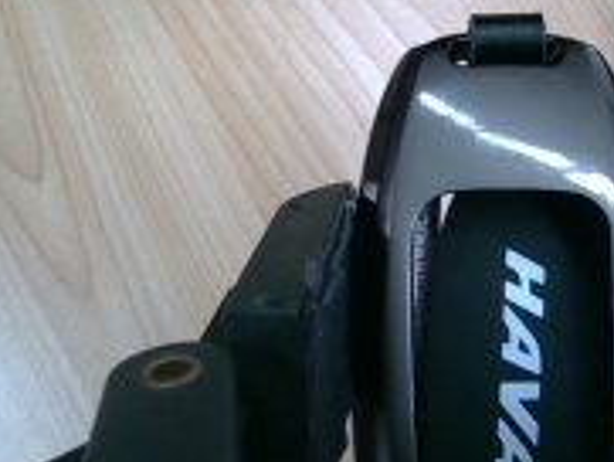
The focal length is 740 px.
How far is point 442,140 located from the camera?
89 mm

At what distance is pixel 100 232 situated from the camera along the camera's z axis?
0.756 ft

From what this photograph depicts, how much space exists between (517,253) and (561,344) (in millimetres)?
12

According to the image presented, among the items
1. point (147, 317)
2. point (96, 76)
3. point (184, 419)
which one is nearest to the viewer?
point (184, 419)

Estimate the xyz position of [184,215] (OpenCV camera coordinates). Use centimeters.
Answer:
(-3.4, -0.5, 22.7)

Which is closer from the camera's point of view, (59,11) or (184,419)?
(184,419)

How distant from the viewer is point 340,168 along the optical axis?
221mm

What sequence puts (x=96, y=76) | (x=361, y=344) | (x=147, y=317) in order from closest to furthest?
(x=361, y=344) < (x=147, y=317) < (x=96, y=76)

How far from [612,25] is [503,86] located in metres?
0.150

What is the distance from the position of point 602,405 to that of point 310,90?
0.540 ft

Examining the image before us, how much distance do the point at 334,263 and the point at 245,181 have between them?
14.4 centimetres

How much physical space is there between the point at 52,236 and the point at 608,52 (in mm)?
176

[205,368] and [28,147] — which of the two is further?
[28,147]

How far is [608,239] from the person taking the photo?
3.20 inches

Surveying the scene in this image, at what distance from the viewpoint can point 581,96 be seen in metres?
0.088

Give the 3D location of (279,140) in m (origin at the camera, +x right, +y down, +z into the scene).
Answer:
(-0.007, -0.027, 0.227)

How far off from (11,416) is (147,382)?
17.0 centimetres

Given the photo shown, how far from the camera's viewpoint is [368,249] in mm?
92

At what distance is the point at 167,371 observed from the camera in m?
0.073

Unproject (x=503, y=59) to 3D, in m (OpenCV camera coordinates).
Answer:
(0.026, -0.023, 0.096)

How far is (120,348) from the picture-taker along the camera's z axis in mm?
221

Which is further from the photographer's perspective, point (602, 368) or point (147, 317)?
point (147, 317)

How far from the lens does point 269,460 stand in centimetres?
7.7
